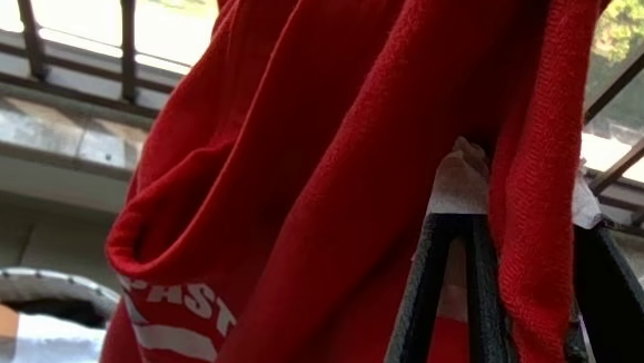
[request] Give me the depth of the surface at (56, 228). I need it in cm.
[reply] 133.5 centimeters
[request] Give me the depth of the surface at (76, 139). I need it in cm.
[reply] 109.9 centimeters
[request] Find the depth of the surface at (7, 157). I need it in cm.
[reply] 118.6 centimeters
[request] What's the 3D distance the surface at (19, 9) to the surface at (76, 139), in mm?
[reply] 186 millimeters
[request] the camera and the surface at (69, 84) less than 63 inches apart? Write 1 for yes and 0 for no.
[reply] 1
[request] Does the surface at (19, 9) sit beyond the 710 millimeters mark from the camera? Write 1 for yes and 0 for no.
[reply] 1
